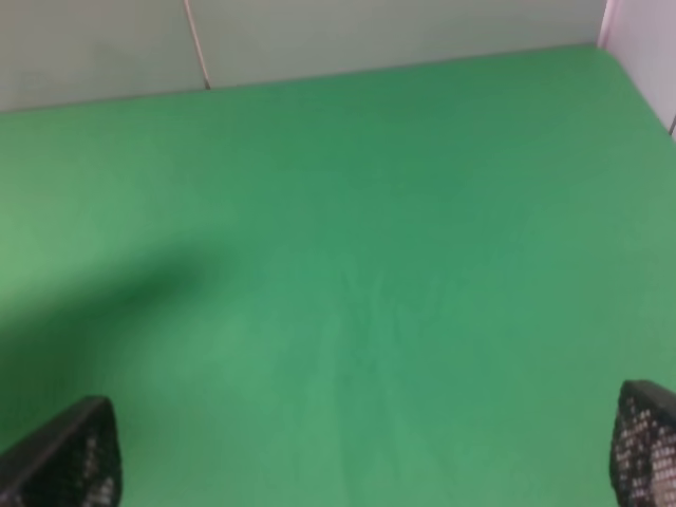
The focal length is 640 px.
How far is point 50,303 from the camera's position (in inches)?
18.92

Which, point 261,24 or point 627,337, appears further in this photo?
point 261,24

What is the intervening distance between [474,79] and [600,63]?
0.123m

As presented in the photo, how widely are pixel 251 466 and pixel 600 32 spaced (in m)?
0.535

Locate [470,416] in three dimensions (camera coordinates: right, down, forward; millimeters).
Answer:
(79, 98, 389)

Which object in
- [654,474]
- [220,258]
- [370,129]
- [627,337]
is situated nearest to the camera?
[654,474]

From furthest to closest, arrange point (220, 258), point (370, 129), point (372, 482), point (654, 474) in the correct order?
point (370, 129)
point (220, 258)
point (372, 482)
point (654, 474)

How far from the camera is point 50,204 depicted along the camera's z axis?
0.557 meters

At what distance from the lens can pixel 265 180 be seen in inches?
21.87

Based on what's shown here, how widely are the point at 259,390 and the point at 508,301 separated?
0.590 feet

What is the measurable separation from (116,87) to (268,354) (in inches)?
14.25

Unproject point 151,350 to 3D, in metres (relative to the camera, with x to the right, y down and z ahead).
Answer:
(-0.129, 0.066, 0.443)

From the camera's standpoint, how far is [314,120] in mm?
607

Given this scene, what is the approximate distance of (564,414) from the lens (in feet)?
1.265

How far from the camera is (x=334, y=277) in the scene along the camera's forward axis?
1.554ft

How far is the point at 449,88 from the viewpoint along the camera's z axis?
0.625m

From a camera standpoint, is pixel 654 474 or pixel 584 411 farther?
pixel 584 411

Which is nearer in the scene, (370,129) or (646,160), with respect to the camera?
(646,160)

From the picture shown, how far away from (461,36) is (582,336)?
346 mm

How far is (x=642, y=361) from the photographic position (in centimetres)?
40.6

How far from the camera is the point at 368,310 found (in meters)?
0.450

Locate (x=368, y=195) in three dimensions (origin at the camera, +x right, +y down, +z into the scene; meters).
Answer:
(0.023, -0.049, 0.531)

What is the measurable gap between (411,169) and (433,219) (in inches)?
2.47
